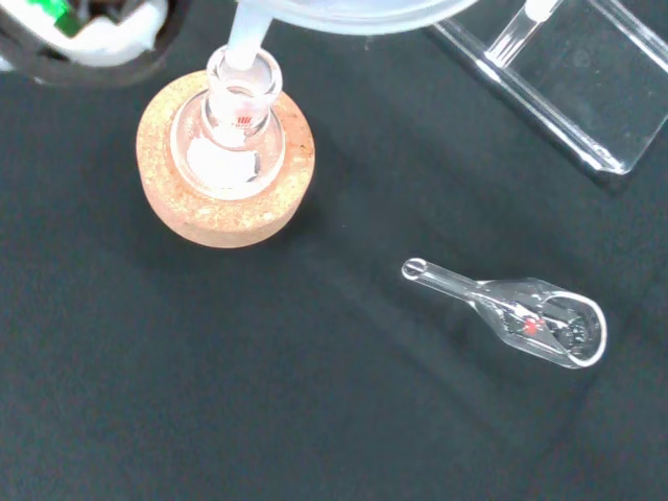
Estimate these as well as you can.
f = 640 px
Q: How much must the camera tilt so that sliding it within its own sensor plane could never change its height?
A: around 20 deg
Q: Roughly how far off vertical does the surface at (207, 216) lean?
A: around 84 deg
